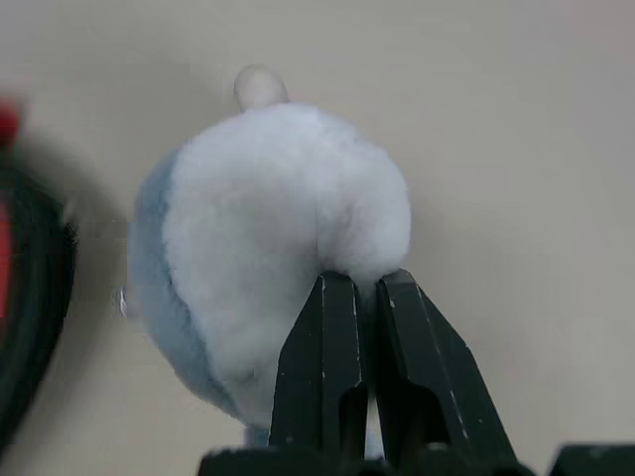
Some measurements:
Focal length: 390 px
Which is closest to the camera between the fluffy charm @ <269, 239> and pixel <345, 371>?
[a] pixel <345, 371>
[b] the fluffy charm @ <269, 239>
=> a
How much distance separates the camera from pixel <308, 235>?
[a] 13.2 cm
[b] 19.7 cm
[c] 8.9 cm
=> c
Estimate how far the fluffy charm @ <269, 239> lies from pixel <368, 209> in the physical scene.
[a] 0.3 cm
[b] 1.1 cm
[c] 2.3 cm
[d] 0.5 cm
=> c
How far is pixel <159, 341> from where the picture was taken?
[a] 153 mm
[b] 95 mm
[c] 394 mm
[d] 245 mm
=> b
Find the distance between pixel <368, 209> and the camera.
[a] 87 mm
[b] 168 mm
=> a
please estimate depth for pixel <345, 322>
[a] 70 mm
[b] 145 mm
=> a
